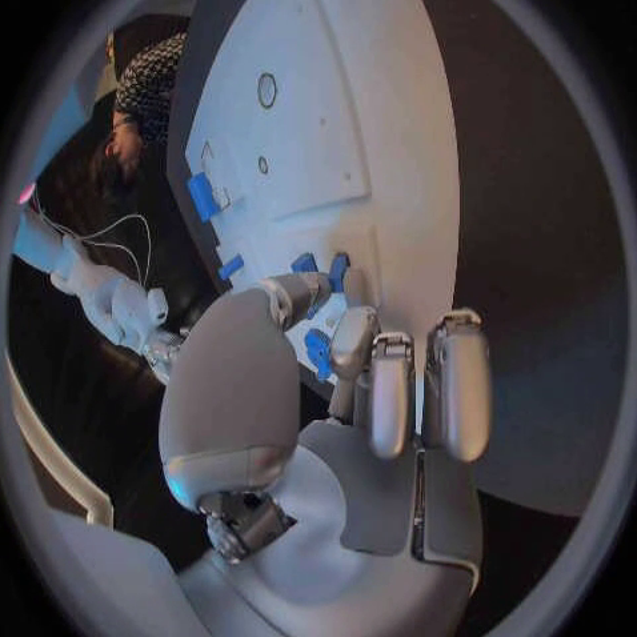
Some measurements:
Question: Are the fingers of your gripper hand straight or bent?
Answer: The fingers are bent, curling at their joints.

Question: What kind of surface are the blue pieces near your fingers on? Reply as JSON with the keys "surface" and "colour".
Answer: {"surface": "flat board or panel", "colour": "white"}

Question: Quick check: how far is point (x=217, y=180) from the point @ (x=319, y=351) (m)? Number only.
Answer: 0.21

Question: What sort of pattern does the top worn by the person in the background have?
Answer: A small black-and-white pattern

